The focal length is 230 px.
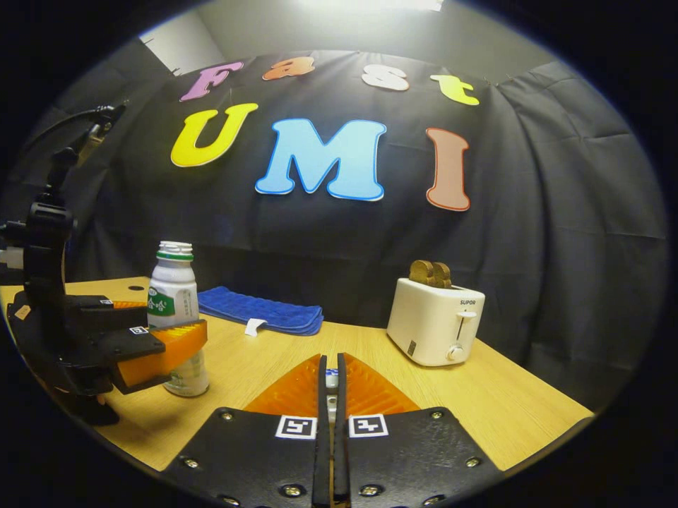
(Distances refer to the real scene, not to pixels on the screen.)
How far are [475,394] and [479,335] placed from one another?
385 millimetres

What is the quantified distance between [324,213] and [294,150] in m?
0.236

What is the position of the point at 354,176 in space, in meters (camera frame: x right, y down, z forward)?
(0.043, -0.239, 0.574)

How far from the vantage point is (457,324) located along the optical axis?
33.0cm

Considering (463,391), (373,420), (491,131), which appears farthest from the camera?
(491,131)

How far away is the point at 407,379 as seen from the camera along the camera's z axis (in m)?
0.302

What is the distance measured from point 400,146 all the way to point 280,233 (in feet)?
1.496

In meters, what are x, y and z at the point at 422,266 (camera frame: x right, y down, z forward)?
(0.177, 0.029, 0.452)

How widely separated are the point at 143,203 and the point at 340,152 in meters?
0.731

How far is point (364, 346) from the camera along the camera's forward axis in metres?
0.447

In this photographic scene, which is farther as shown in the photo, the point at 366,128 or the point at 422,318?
the point at 366,128

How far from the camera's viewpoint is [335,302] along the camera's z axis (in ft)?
1.987

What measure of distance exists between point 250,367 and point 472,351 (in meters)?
0.468

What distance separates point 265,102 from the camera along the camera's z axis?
1.957ft

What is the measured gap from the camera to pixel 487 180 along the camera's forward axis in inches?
22.59

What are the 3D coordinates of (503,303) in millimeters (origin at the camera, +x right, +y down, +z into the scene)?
(485, 157, 515)

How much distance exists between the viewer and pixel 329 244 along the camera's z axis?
0.592 m

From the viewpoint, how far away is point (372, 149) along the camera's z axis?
0.578 meters

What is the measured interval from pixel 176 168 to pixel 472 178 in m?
0.974

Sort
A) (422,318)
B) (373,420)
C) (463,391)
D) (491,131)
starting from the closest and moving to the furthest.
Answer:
1. (373,420)
2. (463,391)
3. (422,318)
4. (491,131)

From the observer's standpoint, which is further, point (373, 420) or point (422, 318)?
point (422, 318)

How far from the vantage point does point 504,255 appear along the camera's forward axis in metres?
0.539

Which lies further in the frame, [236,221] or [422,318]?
[236,221]
